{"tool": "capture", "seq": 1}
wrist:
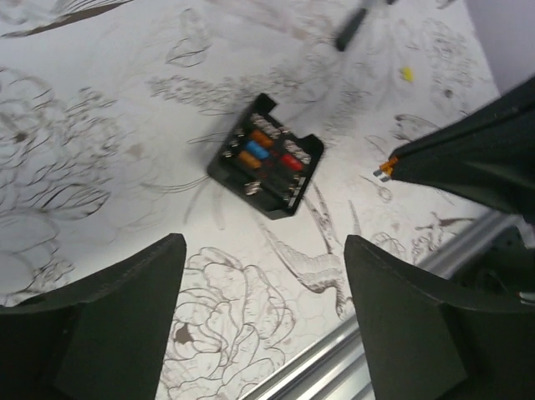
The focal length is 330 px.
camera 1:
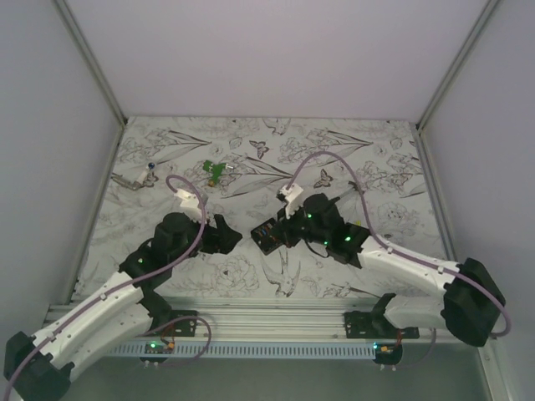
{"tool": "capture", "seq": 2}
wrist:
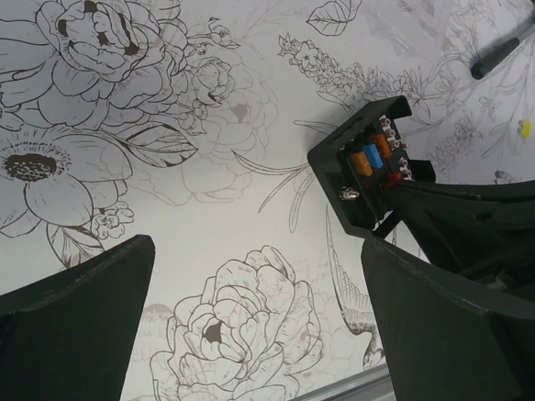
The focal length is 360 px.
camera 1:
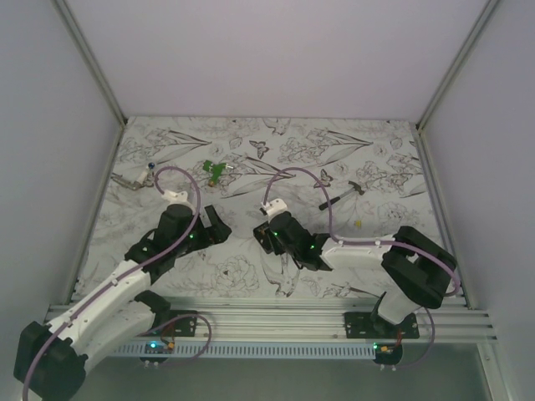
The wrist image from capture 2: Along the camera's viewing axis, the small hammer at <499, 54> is 387 millimetres out.
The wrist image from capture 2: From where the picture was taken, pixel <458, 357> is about 79 millimetres away.
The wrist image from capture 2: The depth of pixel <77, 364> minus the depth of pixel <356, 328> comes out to -232 millimetres.
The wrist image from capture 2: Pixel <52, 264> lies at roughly 194 millimetres from the camera.
